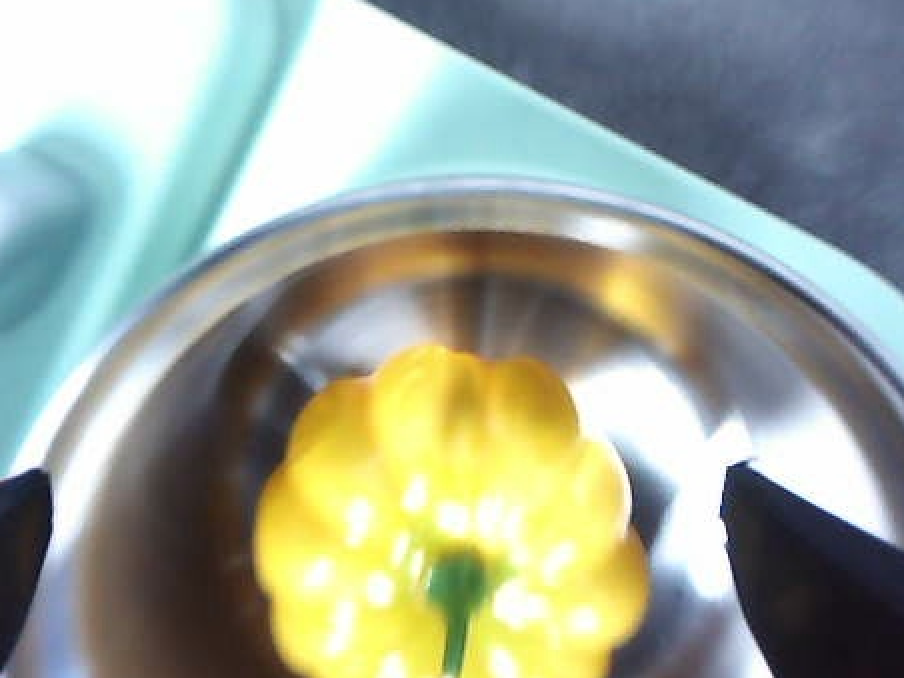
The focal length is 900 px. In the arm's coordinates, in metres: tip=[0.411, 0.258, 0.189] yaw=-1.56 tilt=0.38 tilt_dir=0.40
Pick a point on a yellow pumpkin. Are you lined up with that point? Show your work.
Yellow pumpkin: pixel (449, 553)
Going straight down, the gripper lands at: (423, 433)
Gap right in the picture ≈ 0.006 m
Gap up in the picture ≈ -0.021 m
Picture right, in the arm's axes = (cos(yaw), sin(yaw)) = (cos(-1.56), sin(-1.56)) = (0.011, -1.000)
Picture up, in the arm's axes = (-sin(yaw), cos(yaw)) = (1.000, 0.011)
Move = gap right * picture right + gap up * picture up = 0.006 * (0.011, -1.000) + (-0.021) * (1.000, 0.011) = (-0.021, -0.006) m
Goal = tip + move = (0.411, 0.258) + (-0.021, -0.006) = (0.390, 0.252) m
Distance to move = sqrt((-0.021)^2 + (-0.006)^2) = 0.022 m
Lined up (within 0.02 m)? 0.022 >= 0.02, so no
